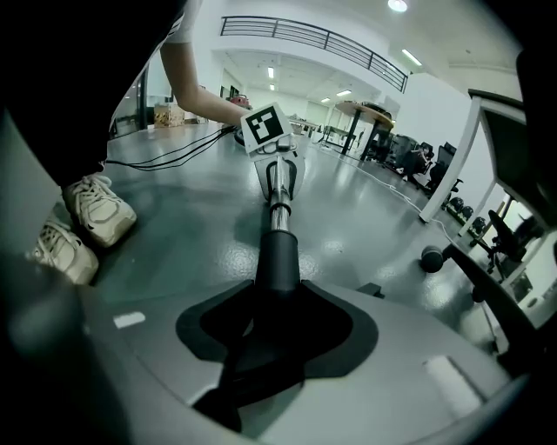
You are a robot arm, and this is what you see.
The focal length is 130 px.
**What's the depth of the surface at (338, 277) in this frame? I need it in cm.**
18.6 centimetres.

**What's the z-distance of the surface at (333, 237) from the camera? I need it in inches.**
10.2 inches.

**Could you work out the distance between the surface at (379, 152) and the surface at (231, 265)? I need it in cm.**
353.2 centimetres.

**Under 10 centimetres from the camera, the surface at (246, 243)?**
No.

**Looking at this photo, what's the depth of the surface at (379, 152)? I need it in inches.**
91.9 inches.

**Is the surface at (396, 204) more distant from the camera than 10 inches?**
Yes.

